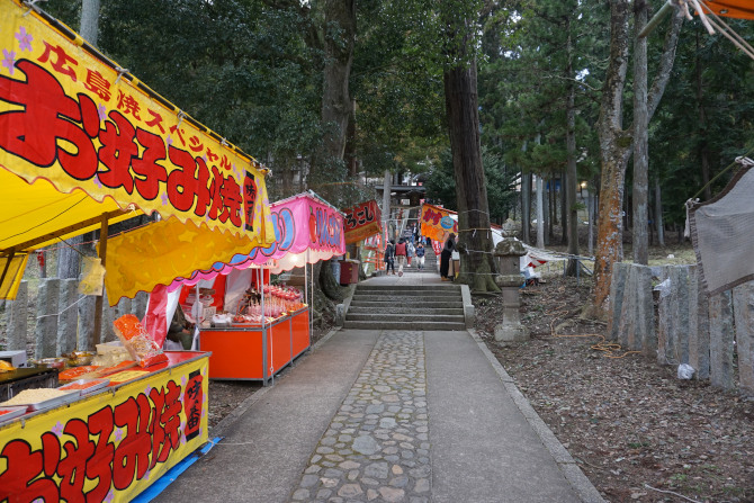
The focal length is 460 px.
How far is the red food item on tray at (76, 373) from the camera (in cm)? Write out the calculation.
Opposite edges: (58, 376), (100, 366)
Actual span ~ 37.5 cm
Span in the image = sqrt((100 - 58)**2 + (376 - 366)**2) = 43 px
Depth = focal length * actual span / span in the image = 460 * 37.5 / 43 = 401.2 cm
